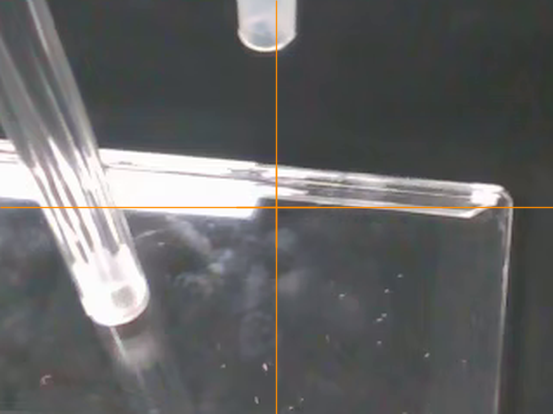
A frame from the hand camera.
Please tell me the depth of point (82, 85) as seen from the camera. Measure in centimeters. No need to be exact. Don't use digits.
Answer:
thirty-four centimetres
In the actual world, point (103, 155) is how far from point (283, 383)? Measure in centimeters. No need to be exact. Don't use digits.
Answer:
nine centimetres
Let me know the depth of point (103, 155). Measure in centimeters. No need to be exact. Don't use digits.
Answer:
thirty-two centimetres
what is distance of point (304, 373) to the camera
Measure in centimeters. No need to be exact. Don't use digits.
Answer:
twenty-seven centimetres
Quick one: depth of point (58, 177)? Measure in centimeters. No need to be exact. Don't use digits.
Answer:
twenty-three centimetres
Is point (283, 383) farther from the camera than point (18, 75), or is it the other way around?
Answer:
point (283, 383)
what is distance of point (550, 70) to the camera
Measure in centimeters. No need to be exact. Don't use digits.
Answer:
thirty-two centimetres
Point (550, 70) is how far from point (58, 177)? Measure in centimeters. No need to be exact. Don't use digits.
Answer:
sixteen centimetres
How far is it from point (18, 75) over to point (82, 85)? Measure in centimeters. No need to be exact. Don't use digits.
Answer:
fourteen centimetres
